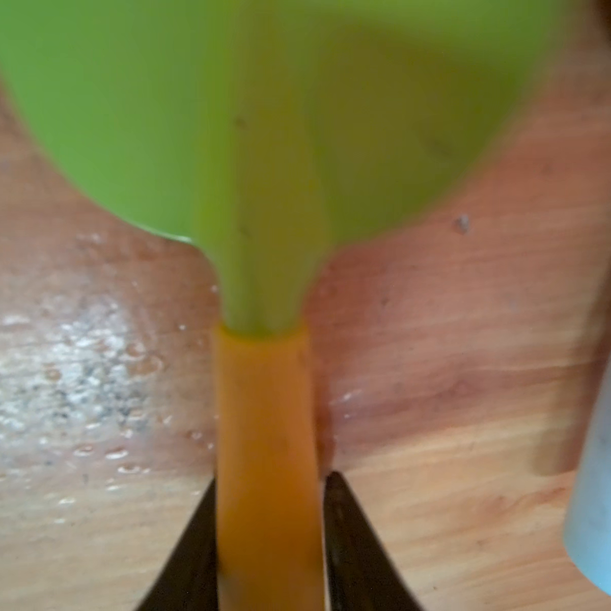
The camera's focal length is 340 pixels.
Operator: how far do my fingers have to go to hit the orange handle, each way
Use centimetres.
Robot: 0.2 cm left, 3.0 cm up and 2.0 cm back to get there.
